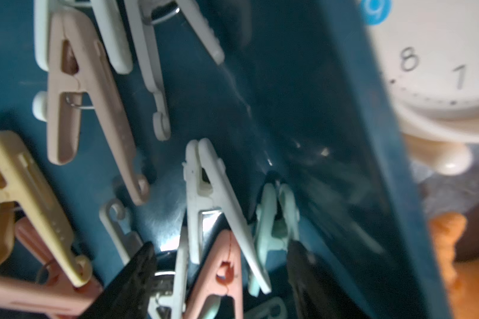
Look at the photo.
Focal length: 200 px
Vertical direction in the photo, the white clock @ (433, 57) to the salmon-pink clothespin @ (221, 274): down.
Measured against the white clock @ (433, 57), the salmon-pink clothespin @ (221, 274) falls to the left in the image.
